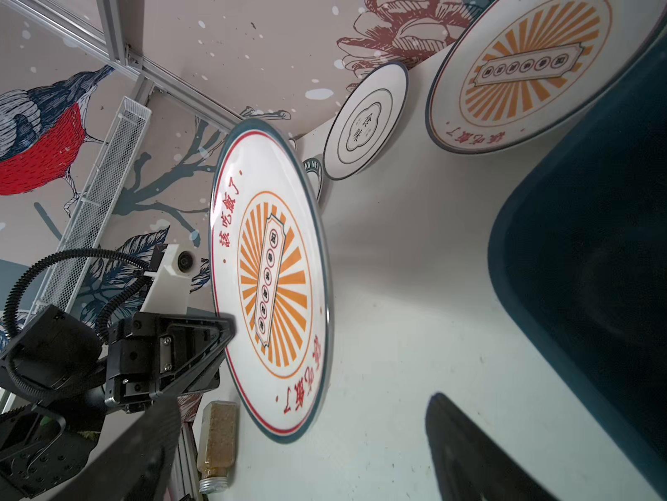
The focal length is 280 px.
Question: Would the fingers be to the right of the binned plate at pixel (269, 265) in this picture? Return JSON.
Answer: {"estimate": true}

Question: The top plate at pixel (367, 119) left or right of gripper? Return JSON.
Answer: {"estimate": "right"}

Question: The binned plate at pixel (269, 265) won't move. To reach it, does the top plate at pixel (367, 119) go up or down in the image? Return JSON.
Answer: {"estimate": "down"}

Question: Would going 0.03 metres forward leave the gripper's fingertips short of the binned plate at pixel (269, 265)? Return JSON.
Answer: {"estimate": true}

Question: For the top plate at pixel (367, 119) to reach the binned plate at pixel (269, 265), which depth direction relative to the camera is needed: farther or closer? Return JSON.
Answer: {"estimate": "closer"}

